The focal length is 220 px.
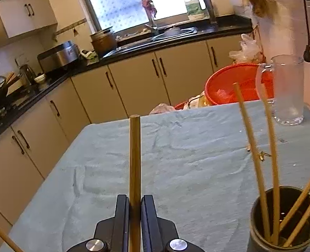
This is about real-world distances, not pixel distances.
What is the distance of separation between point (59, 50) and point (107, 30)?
47.0cm

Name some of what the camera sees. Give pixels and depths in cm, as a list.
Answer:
- dark grey cup (283, 237): 21.9 cm

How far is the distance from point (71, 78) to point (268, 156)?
5.296ft

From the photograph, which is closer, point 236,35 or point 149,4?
point 236,35

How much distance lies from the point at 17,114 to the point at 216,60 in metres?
1.31

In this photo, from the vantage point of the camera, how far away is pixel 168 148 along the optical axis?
510 millimetres

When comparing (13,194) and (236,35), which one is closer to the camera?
(13,194)

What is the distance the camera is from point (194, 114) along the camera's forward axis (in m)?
0.61

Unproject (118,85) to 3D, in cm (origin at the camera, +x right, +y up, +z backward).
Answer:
(-27.1, 31.5, -165.4)

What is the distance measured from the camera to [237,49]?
1367 mm

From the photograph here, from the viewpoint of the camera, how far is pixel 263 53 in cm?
117.7

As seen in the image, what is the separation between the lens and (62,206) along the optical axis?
16.44 inches

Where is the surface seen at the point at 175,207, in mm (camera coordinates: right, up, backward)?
(36, -136, -355)

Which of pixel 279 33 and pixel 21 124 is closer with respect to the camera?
pixel 279 33

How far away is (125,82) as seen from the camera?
1.64 metres

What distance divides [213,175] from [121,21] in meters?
2.03

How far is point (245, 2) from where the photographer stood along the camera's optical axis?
0.90 m

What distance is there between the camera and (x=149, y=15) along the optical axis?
1.69 m
